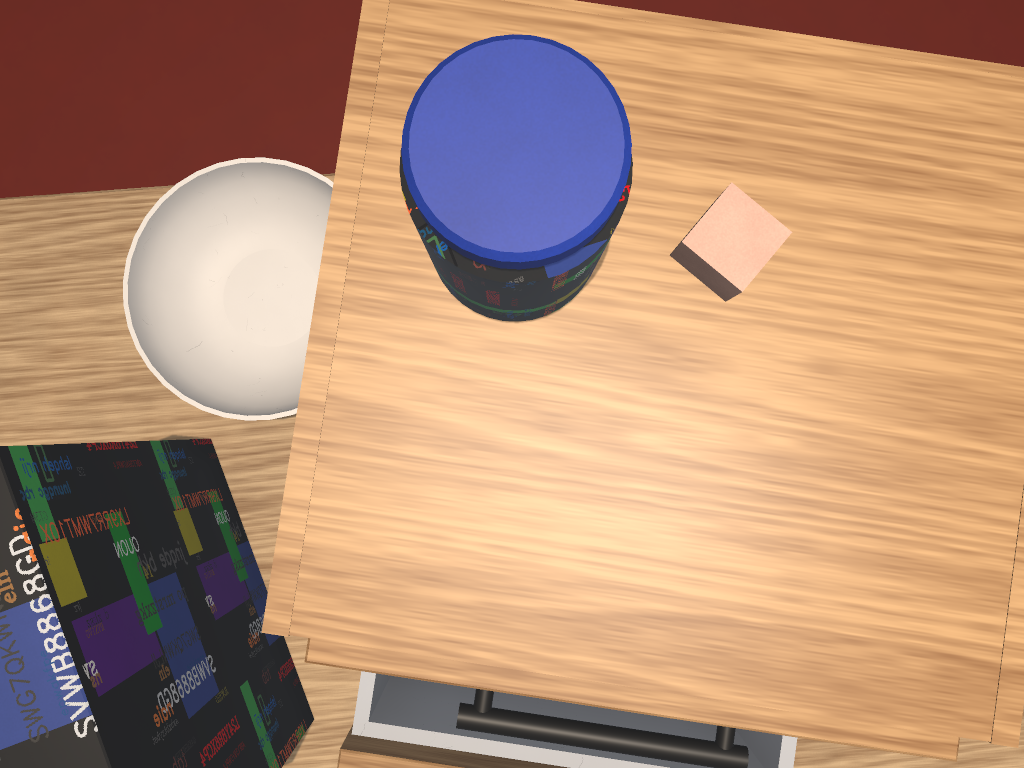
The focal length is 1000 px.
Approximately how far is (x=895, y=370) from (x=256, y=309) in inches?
17.32

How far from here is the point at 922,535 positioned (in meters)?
0.359

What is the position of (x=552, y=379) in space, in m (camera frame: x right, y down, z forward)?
(0.015, -0.002, 0.361)

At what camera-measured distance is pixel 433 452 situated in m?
0.360

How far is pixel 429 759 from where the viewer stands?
521 mm

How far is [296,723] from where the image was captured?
2.045ft

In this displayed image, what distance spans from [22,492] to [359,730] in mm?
233

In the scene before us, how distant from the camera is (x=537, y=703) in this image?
63.0 cm

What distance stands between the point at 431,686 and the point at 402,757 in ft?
0.375

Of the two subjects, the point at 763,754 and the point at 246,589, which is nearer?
the point at 763,754

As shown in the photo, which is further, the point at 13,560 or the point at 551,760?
the point at 551,760

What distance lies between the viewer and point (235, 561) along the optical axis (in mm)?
625

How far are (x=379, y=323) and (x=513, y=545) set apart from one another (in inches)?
3.67

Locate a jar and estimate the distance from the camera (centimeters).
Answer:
(516, 173), 24.2 centimeters

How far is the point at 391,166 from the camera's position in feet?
1.197

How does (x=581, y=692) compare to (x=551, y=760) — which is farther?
(x=551, y=760)

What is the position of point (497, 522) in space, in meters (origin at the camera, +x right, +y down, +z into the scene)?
(-0.005, 0.050, 0.359)

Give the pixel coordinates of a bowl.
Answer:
(230, 285)

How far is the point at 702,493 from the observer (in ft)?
1.180
